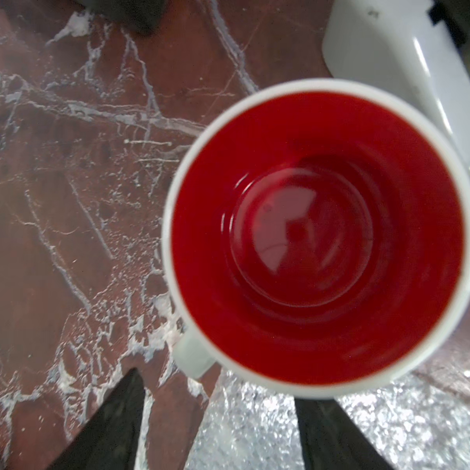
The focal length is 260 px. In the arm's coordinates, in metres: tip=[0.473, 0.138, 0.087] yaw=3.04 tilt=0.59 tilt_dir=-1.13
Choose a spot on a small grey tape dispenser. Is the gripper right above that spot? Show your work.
Small grey tape dispenser: at (417, 80)
Going straight down, the gripper lands at: (256, 325)
Error right in the image ~ 0.071 m
Error up in the image ~ 0.106 m
Image right, in the arm's axes = (cos(yaw), sin(yaw)) = (cos(3.04), sin(3.04)) = (-0.995, 0.101)
Image up, in the arm's axes = (-sin(yaw), cos(yaw)) = (-0.101, -0.995)
Move = error right * image right + error up * image up = 0.071 * (-0.995, 0.101) + 0.106 * (-0.101, -0.995) = (-0.081, -0.098) m
Target = tip + move = (0.473, 0.138) + (-0.081, -0.098) = (0.392, 0.040) m
Length of the move = sqrt((-0.081)**2 + (-0.098)**2) = 0.127 m
Lined up (within 0.02 m)? 0.127 >= 0.02, so no
